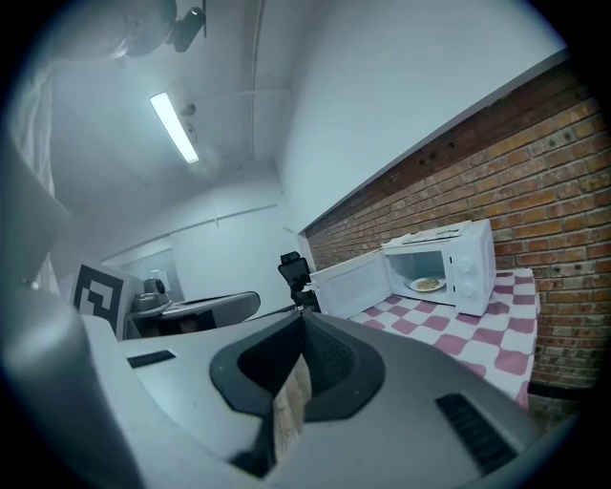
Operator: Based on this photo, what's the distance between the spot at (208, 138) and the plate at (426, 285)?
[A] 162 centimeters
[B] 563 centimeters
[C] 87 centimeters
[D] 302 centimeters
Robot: [D]
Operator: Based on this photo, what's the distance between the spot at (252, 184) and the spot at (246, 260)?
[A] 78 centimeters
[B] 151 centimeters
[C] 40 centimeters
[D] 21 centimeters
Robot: [B]
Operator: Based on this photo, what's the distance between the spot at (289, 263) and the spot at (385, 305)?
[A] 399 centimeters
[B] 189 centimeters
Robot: [B]
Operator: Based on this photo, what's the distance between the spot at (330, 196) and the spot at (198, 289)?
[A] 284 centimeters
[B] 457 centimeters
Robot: [A]
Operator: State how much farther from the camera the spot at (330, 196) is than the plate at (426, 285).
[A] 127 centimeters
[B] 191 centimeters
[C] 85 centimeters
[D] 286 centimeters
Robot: [C]
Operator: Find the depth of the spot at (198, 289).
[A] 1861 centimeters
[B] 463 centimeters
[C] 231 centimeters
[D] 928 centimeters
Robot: [C]
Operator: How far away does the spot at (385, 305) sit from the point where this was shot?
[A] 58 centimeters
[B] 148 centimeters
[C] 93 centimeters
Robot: [A]
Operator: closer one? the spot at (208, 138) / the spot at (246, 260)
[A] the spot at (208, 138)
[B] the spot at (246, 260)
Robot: [A]
